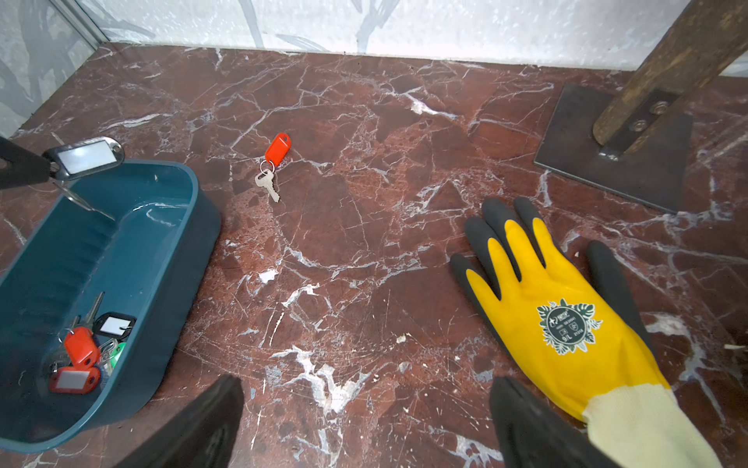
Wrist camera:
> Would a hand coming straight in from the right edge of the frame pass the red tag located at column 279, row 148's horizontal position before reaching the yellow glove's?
no
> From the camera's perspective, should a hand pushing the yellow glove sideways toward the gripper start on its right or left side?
right
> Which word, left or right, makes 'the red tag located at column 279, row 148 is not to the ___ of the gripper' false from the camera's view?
left
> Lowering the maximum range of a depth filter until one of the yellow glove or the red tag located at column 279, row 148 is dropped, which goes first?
the red tag
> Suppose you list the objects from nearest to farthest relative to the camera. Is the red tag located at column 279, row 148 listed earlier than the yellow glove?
no
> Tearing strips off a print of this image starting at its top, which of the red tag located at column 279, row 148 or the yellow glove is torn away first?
the red tag
